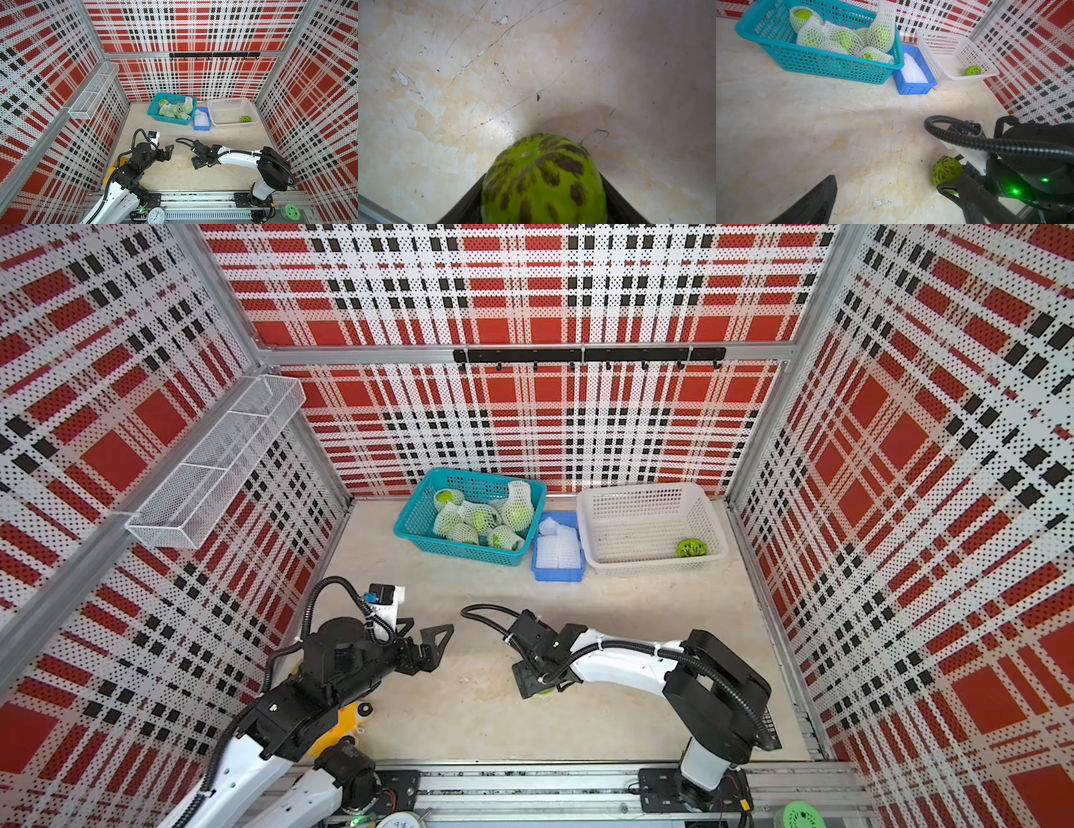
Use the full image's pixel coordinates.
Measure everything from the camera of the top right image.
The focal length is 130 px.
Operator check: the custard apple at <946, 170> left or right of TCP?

right

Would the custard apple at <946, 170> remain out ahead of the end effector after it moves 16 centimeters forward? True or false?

false

